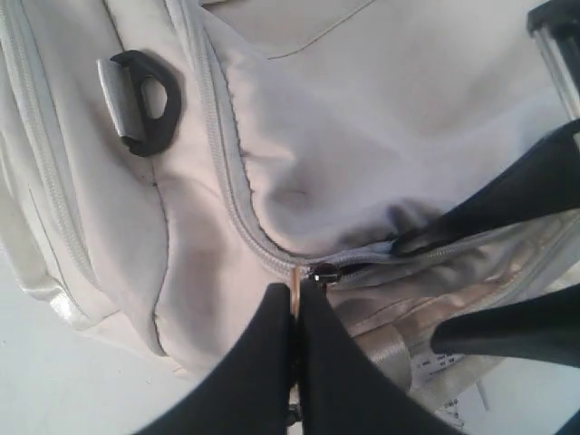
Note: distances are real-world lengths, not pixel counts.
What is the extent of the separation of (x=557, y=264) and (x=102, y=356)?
0.315m

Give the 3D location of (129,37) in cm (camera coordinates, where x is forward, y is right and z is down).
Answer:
(21.9, -7.8, -7.8)

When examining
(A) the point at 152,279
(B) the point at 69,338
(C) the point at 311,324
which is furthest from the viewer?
(B) the point at 69,338

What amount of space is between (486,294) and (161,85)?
199 millimetres

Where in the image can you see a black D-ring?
[144, 90]

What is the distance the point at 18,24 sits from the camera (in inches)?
7.90

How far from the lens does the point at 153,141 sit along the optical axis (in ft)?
0.686

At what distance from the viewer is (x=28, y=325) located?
0.336 metres

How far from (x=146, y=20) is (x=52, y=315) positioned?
24.1 cm

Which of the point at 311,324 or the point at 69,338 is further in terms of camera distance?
the point at 69,338

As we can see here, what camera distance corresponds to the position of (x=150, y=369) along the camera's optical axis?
336 mm

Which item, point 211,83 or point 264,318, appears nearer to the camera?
point 264,318

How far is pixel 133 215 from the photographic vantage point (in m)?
0.189

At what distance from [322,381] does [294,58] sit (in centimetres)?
33.1

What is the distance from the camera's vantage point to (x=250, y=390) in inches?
2.75

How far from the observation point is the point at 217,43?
20.9 centimetres

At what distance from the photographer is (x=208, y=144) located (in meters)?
0.204

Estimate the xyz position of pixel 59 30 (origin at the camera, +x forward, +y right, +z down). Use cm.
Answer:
(21.2, -10.8, -7.9)
